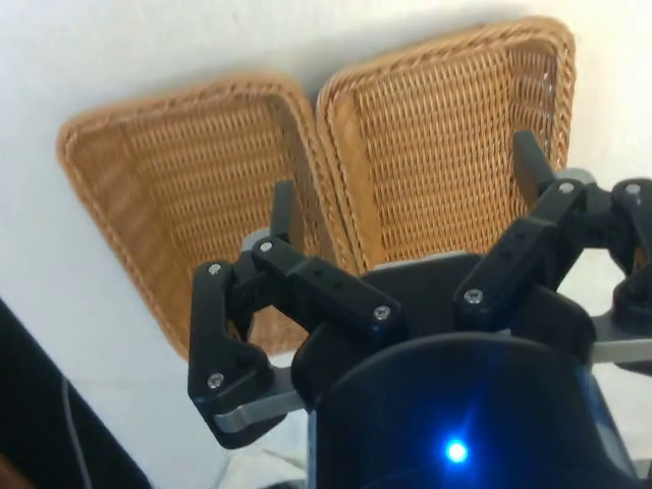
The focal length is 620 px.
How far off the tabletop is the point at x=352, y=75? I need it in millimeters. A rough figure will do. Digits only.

67

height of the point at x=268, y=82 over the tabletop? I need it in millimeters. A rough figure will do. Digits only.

62

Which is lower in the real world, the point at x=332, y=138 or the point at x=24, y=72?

point at x=24, y=72

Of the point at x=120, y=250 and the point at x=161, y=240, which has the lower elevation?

point at x=161, y=240

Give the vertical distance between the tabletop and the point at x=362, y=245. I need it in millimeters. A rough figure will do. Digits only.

54

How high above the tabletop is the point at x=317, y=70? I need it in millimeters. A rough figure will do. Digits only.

0

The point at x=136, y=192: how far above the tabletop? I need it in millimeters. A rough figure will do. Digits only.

22

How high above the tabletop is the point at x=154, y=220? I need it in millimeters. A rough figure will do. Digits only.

18

